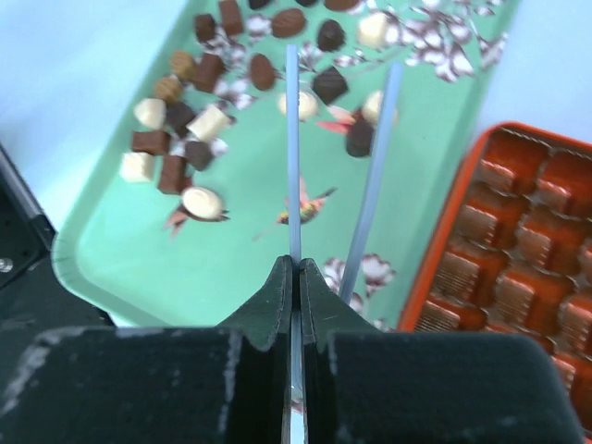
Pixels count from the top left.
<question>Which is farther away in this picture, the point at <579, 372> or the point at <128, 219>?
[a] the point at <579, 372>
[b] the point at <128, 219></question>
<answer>[b]</answer>
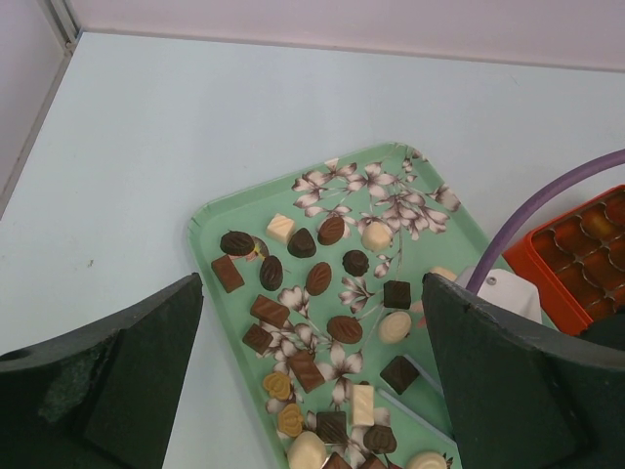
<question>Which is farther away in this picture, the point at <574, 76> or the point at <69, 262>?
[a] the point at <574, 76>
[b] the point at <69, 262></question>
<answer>[a]</answer>
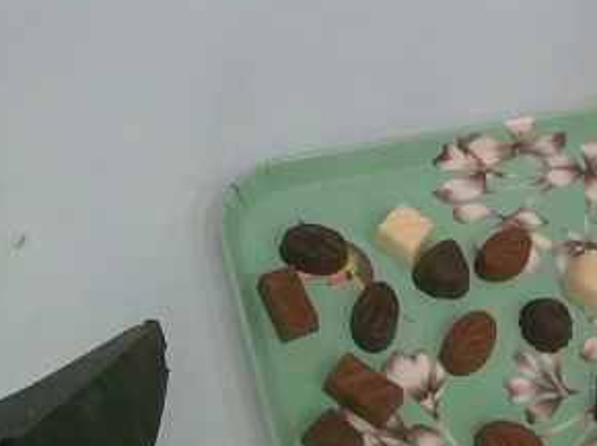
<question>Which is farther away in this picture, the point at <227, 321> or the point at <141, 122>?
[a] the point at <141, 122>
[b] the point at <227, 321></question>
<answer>[a]</answer>
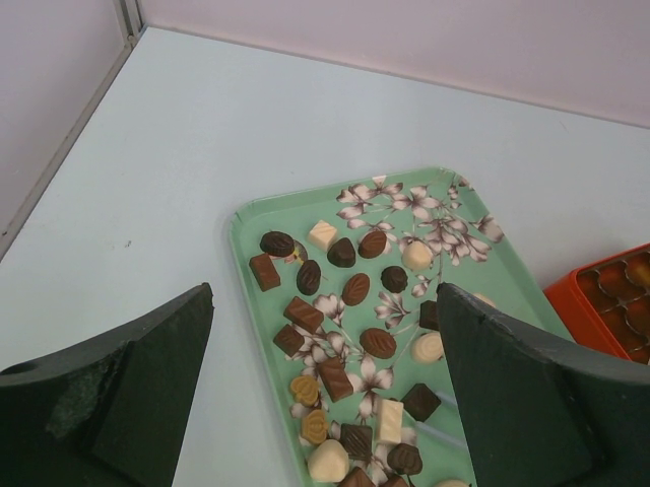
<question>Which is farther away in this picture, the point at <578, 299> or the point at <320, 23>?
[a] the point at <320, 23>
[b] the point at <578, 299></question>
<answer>[a]</answer>
